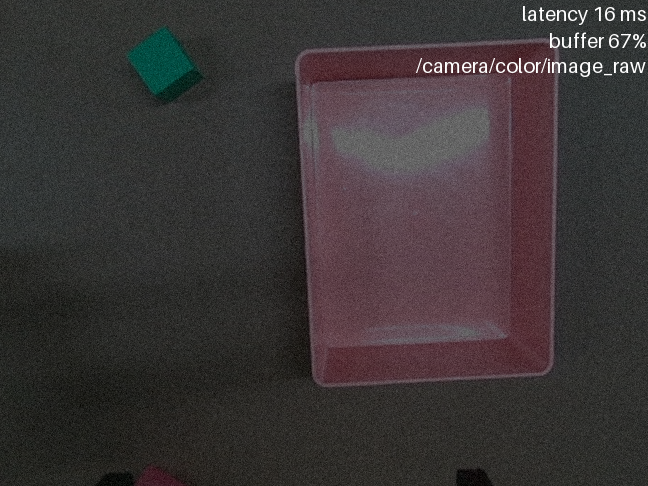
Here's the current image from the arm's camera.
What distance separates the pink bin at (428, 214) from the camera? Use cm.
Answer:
I'd say 62.3 centimeters.
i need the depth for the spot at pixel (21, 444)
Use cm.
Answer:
I'd estimate 66.7 centimeters.
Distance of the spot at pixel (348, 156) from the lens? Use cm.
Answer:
It's about 61.6 centimeters away.
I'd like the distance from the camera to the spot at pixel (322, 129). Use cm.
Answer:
It's 61.2 centimeters away.
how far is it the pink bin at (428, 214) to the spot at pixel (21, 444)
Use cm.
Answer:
Around 57.3 centimeters, point to point.
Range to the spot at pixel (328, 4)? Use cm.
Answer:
Depth: 59.3 centimeters.
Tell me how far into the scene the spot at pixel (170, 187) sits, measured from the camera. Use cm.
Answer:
About 62.1 centimeters.
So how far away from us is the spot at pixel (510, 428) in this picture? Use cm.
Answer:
About 65.3 centimeters from the camera.
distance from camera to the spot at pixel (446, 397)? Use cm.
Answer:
64.9 centimeters or so.
